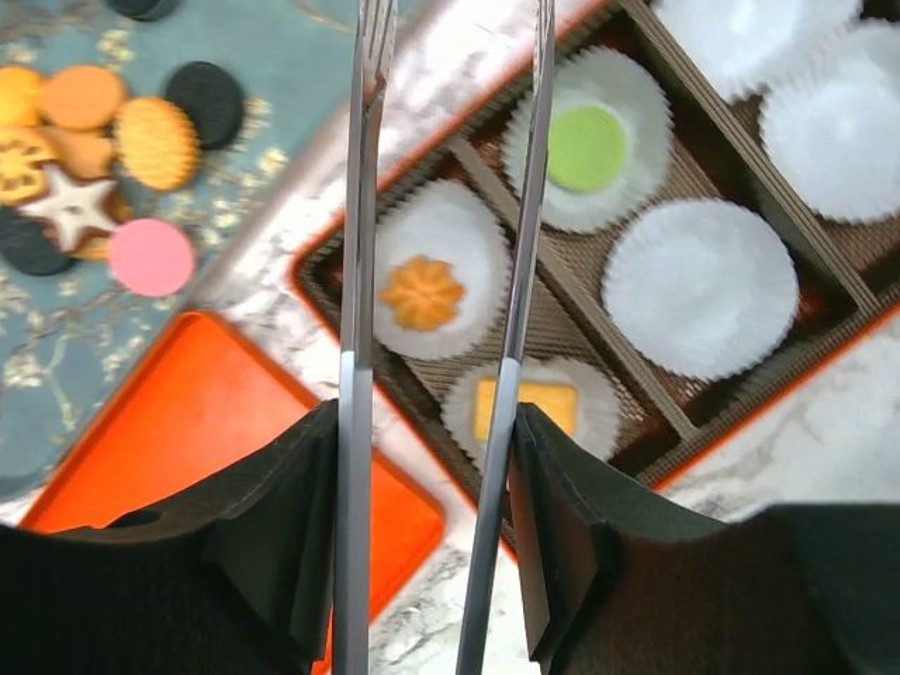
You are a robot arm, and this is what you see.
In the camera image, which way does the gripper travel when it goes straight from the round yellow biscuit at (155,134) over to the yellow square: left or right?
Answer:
Right
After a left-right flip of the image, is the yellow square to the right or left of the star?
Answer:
Left
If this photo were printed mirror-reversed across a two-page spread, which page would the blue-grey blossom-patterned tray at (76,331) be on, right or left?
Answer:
Right
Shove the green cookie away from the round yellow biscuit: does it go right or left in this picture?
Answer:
Right
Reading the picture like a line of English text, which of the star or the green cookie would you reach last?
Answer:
The green cookie
